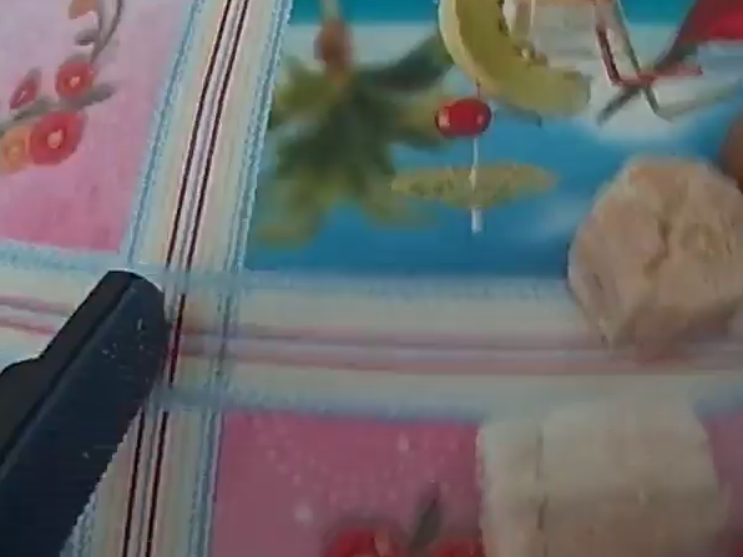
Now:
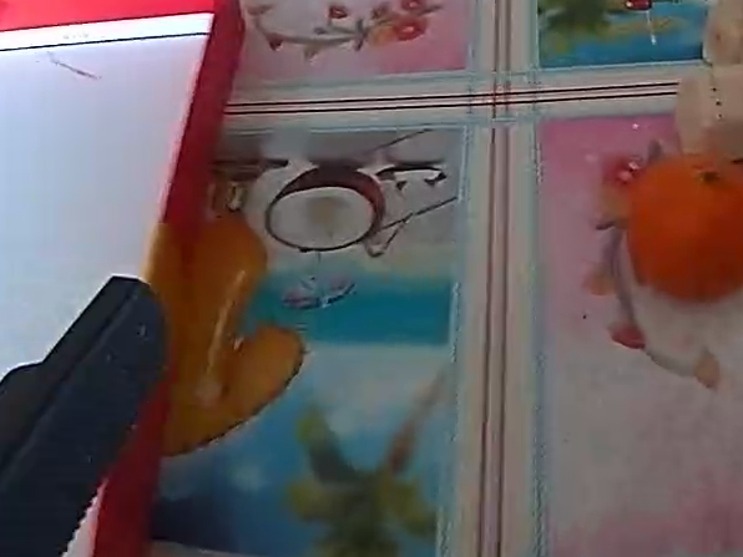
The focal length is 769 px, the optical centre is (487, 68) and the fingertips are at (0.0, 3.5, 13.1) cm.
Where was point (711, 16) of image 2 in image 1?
[604, 205]
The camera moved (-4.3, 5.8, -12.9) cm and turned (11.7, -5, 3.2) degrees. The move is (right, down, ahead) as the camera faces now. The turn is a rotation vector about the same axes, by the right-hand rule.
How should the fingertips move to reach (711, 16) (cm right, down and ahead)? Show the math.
In image 1: (604, 205)
Lens distortion: small
Corrected for the turn = (604, 205) rotated by (-11.7, 5, -3.2) degrees = (696, 370)
Parallax in y = 370 - 16 = 354 px
Pixels from centre = 370 - 68 = 302 px
Depth = (focal length · move down - pixels from centre · move ahead) / parallax = (769 · 5.8 - 302 · (-12.9)) / 354 = (4460.2 - (-3895.8)) / 354 = 8356 / 354 = 23.6 cm
Right of the camera ≈ 7.1 cm
Down from the camera ≈ -1.6 cm
Offset = (right, down, depth) - fingertips = (7.1, -1.6, 23.6) - (0.0, 3.5, 13.1) = (7.1, -5.1, 10.5) cm
Between the fingers? no
